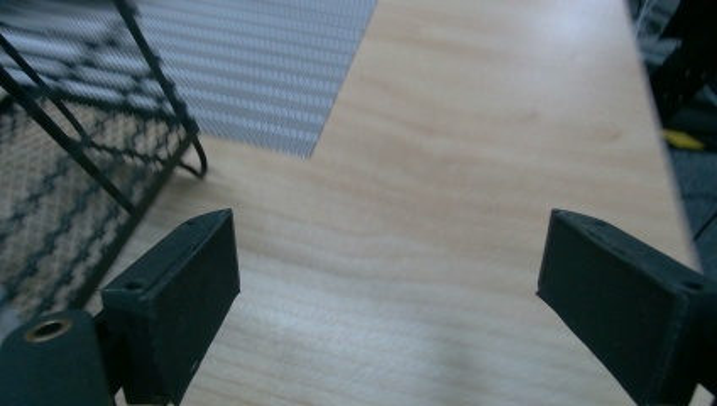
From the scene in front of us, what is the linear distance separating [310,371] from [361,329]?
2.3cm

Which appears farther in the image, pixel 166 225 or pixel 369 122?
pixel 369 122

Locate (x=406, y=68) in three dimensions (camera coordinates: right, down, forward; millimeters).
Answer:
(29, -78, 213)

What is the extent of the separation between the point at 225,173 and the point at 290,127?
0.130 ft

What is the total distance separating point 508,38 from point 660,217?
0.14 m

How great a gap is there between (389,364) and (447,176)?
0.287 feet

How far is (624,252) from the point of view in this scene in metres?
0.07

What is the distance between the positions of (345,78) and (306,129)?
44 mm

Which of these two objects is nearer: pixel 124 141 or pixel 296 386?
pixel 296 386

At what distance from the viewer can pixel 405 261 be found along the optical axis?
14.9 centimetres

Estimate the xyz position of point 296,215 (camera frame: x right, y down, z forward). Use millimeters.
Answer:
(-26, 6, 159)

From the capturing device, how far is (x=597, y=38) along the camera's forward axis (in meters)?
0.24

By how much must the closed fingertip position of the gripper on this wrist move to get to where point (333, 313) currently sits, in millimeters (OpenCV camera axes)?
(-18, 35, 24)

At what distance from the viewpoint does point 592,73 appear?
0.22 m

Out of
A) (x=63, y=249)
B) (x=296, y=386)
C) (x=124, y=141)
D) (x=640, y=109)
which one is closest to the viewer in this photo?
(x=296, y=386)

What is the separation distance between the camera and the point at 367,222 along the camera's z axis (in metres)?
0.16

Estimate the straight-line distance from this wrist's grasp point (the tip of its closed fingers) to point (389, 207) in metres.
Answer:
0.05

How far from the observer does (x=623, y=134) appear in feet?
0.63

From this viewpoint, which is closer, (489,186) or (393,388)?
(393,388)

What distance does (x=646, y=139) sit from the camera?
0.625 feet

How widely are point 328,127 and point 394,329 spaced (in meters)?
0.10

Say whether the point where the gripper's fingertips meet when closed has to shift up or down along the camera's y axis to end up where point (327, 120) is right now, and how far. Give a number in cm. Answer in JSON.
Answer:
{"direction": "up", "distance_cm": 4.8}

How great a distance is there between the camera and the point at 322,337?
0.433ft

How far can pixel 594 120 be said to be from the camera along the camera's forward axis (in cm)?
19.6

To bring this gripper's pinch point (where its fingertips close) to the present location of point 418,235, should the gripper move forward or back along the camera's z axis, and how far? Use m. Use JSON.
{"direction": "forward", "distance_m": 0.043}

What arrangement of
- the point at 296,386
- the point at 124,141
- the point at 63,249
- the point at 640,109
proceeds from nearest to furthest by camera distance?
the point at 296,386
the point at 63,249
the point at 124,141
the point at 640,109

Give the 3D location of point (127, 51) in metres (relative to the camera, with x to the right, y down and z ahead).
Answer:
(-0.135, -0.089, 0.214)
